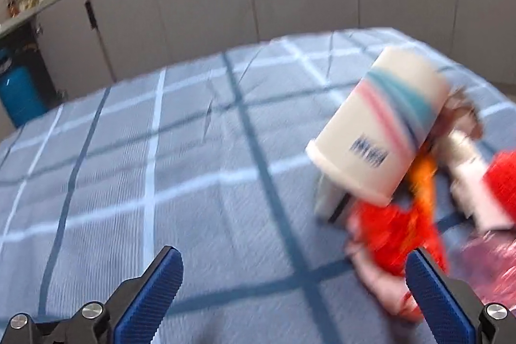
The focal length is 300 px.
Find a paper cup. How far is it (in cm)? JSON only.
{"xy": [370, 141], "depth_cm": 15.7}
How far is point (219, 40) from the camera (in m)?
1.17
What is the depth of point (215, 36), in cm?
115.3
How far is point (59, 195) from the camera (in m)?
0.24
